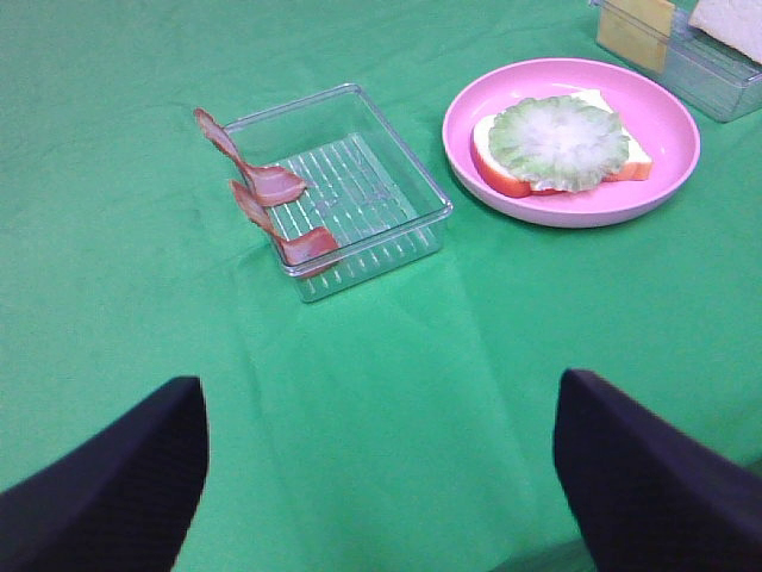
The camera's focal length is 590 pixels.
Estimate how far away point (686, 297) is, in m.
0.423
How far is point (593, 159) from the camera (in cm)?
48.5
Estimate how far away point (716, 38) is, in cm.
61.8
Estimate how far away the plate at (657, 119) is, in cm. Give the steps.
Real size ≈ 20.6 cm
Edges: (444, 143), (699, 143)
Apparent size = 699 - 444 = 255 px
Depth = focal length * real size / apparent size = 590 * 20.6 / 255 = 47.7 cm
